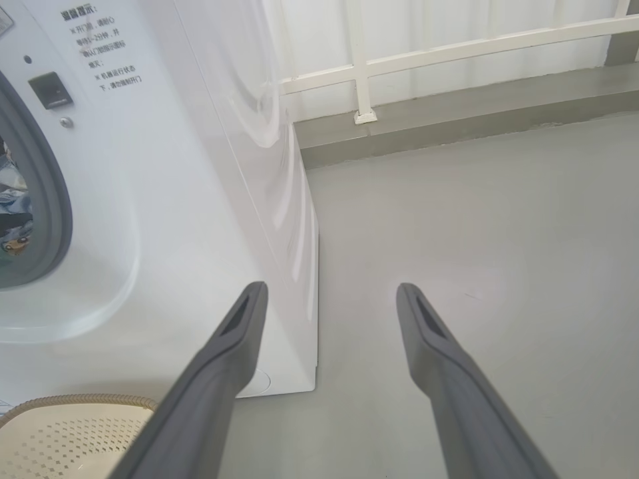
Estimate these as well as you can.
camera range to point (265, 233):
13.0 in
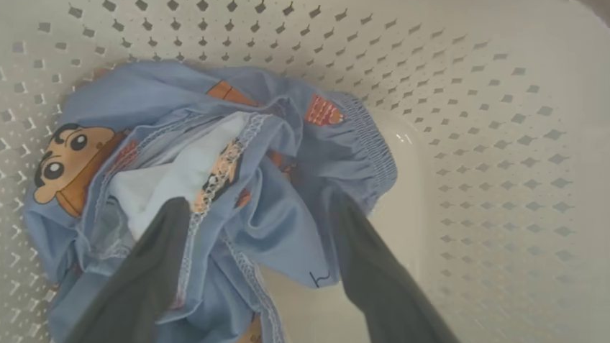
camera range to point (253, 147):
6.0 in
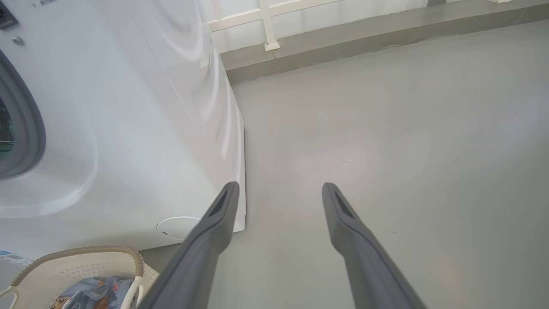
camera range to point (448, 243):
14.3 in
